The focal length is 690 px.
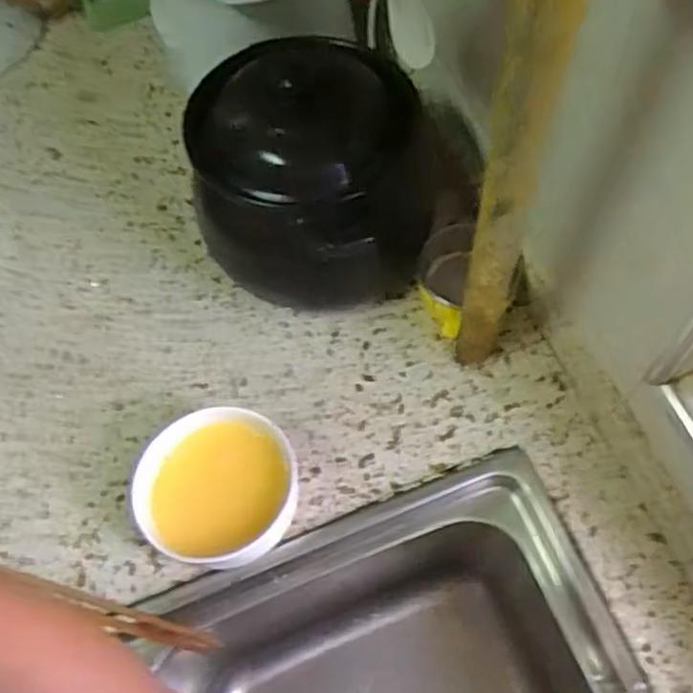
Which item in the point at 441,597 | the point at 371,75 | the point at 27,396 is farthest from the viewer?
the point at 441,597

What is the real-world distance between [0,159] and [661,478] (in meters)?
0.760

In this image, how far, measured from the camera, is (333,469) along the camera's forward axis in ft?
2.006

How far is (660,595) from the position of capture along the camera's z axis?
0.540 m

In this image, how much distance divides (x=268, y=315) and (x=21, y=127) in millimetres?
398

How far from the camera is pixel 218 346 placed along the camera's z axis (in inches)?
26.61

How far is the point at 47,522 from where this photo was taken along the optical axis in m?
0.611

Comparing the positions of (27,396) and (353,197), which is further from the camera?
(27,396)

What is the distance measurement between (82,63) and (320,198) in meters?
0.504

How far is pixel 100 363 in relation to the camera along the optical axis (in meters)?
0.678

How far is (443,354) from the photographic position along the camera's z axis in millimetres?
651

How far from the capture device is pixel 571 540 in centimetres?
56.7

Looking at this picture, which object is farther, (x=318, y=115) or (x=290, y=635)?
(x=290, y=635)

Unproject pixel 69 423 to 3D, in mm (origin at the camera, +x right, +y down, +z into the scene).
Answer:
(-248, 69, 650)

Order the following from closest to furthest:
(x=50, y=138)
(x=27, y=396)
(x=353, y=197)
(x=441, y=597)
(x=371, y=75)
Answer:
(x=353, y=197) → (x=371, y=75) → (x=27, y=396) → (x=441, y=597) → (x=50, y=138)

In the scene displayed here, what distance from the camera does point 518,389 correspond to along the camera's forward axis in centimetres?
63.1

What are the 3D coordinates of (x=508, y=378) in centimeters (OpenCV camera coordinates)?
(15.3, 3.0, 63.7)

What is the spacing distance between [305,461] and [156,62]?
52.8cm

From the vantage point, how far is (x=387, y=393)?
25.21 inches

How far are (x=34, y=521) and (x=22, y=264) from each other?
0.271 metres

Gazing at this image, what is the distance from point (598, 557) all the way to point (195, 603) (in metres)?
0.329

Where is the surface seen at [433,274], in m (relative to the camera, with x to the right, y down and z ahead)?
(0.088, -0.072, 0.689)
